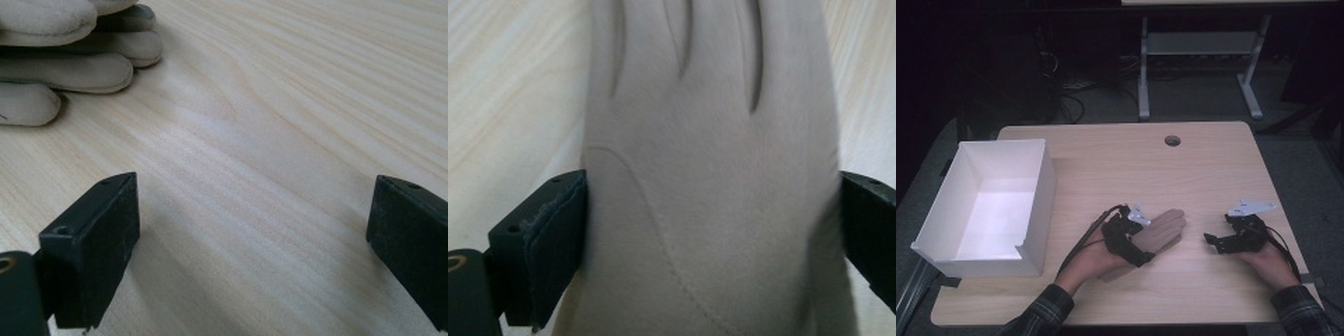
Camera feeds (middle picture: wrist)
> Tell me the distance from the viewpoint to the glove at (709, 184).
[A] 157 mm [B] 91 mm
[B]
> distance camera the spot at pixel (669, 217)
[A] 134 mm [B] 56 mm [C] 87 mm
[C]
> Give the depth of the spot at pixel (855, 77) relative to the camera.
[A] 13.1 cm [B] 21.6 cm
[A]
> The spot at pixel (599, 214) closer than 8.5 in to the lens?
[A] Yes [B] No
[A]
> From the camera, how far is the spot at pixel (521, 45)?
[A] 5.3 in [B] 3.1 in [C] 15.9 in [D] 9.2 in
[A]
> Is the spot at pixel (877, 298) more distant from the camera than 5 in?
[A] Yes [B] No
[B]
